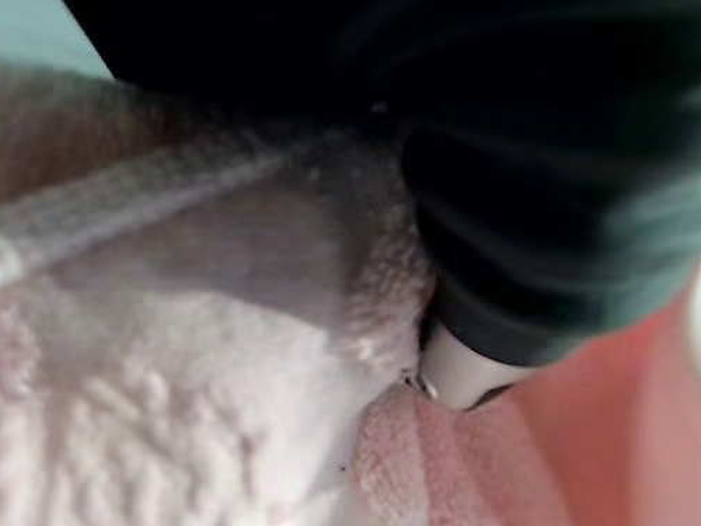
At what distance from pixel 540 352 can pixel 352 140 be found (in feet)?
0.15

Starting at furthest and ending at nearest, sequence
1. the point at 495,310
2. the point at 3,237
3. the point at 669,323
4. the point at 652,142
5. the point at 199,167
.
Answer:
the point at 669,323 → the point at 3,237 → the point at 199,167 → the point at 495,310 → the point at 652,142

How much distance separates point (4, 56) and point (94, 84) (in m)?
0.01

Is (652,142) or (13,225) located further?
(13,225)

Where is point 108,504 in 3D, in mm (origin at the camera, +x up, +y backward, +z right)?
(-62, -105, -62)

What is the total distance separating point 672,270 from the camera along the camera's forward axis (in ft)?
0.20

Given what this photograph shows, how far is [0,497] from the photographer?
0.10m

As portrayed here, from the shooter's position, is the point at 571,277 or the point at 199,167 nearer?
the point at 571,277

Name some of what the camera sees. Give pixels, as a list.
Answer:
- towel (128,477)

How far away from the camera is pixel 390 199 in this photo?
8.3cm

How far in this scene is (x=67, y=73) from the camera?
75 mm

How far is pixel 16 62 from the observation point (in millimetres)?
74

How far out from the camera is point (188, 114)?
3.09 inches

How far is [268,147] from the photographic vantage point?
8.0 cm

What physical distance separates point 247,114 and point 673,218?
0.06 meters

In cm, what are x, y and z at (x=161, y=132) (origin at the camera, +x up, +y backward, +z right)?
(2.4, -8.4, -3.5)

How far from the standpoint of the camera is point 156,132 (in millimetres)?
84

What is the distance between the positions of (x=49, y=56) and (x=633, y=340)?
0.792ft
